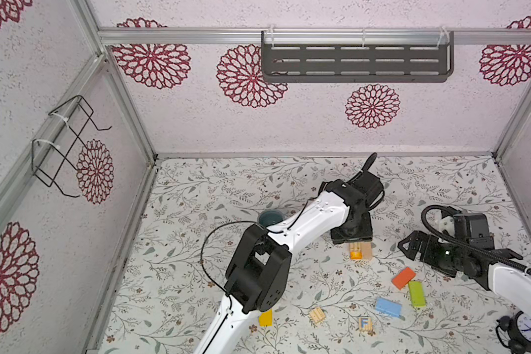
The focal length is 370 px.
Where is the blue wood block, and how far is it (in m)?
(383, 305), 0.902 m
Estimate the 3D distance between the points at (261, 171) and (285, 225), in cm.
58.5
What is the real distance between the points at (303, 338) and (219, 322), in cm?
28.9
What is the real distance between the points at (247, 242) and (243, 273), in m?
0.05
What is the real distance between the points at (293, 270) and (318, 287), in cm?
8.0
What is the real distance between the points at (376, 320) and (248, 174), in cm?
59.2
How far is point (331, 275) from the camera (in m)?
0.96
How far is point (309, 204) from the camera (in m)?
0.70
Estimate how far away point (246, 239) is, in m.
0.62
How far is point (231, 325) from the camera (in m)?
0.63
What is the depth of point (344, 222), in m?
0.73
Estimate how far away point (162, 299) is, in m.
0.92
